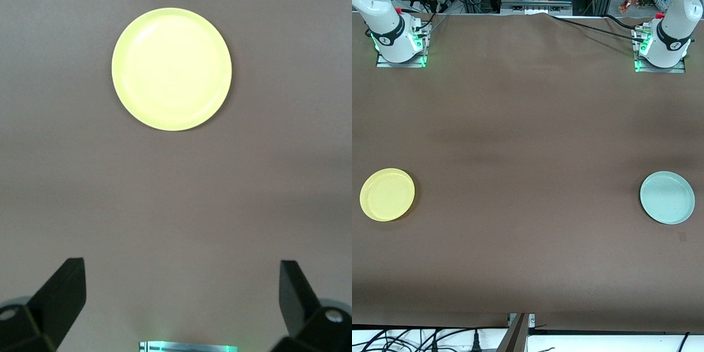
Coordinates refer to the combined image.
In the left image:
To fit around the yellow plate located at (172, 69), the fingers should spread 18 cm.
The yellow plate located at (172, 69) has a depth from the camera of 52 cm.
